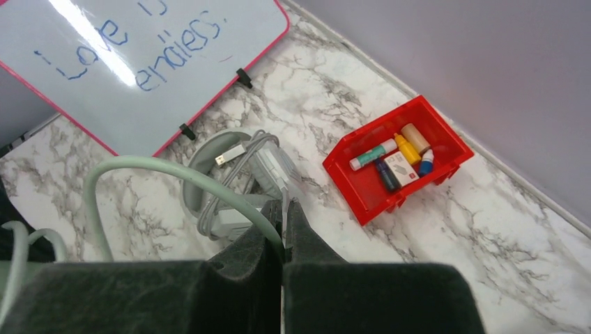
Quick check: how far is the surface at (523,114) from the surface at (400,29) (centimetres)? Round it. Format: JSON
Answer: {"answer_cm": 22}
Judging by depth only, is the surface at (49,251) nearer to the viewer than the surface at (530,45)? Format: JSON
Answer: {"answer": true}
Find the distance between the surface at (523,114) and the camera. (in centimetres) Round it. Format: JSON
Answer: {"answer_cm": 40}
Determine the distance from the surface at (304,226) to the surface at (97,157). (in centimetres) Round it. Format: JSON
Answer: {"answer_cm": 64}
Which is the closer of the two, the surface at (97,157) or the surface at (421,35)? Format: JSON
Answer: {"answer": "surface at (421,35)"}
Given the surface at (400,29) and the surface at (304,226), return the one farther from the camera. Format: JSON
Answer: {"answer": "surface at (400,29)"}
